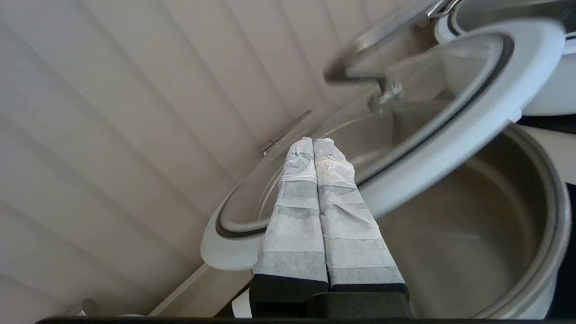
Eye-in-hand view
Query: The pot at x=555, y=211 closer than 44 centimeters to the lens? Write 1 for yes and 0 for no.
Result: 1
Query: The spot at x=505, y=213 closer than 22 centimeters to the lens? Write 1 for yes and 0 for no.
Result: 0
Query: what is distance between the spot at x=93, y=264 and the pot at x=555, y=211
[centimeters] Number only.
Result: 54.6
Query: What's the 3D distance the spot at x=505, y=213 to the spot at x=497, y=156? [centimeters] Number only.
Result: 6.5
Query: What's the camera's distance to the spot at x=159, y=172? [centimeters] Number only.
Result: 43.3
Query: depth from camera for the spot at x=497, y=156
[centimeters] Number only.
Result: 33.3
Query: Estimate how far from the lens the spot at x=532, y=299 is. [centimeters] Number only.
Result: 20.1
